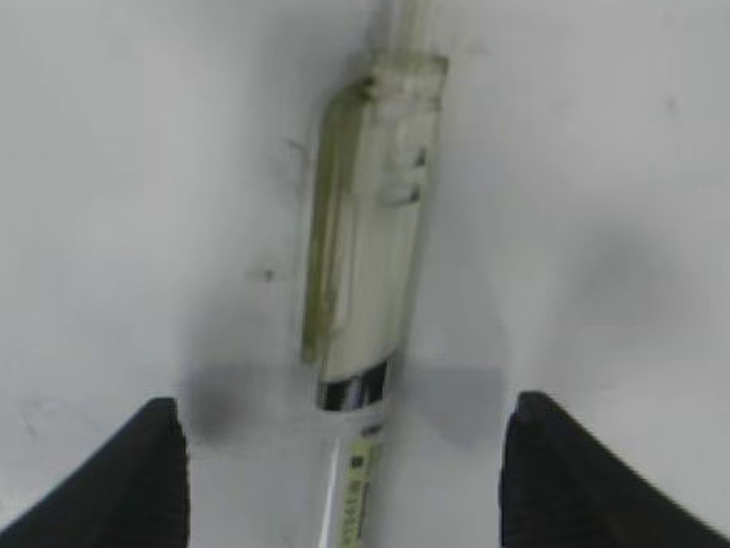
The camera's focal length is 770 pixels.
Q: Estimate the camera's range to the surface at x=403, y=370. Give it in millimeters.
A: 126 millimetres
Q: Please verify whether the lens is less than 70 millimetres from the surface at x=428, y=77.
A: nope
Q: Could you estimate how far the surface at x=340, y=288 is from the camera? Give it in millimeters.
A: 111 millimetres
Q: What's the depth of the surface at x=81, y=279 in this frame? Give it in millimeters.
A: 117 millimetres
Q: The surface at x=590, y=85 is less than 52 millimetres from camera, true?
A: nope
Q: Taking 200 millimetres as the threshold, is the surface at x=392, y=236 beyond it from the camera?
A: nope
Q: So how far away from us is the surface at x=246, y=186 in this picture? Give it in millimeters.
A: 113 millimetres
